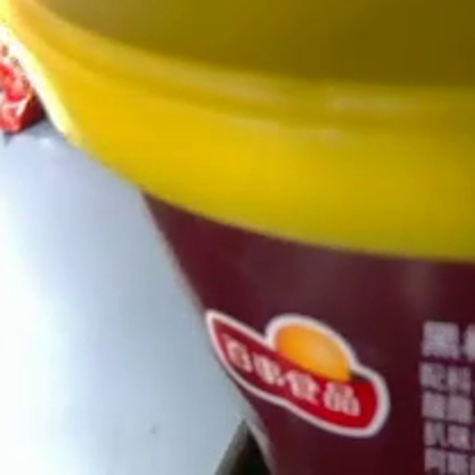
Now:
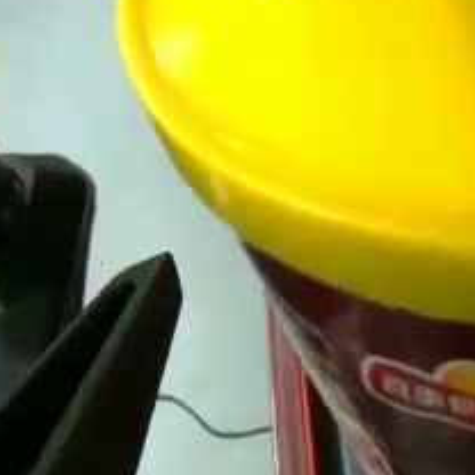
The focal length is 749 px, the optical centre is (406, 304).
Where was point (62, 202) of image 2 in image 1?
out of view
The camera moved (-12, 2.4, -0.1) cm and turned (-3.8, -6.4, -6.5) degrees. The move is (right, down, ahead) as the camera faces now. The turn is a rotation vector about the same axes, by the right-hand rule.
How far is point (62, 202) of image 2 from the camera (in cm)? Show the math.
In image 1: out of view, so can't triangulate
Estimated depth ≈ 48.7 cm
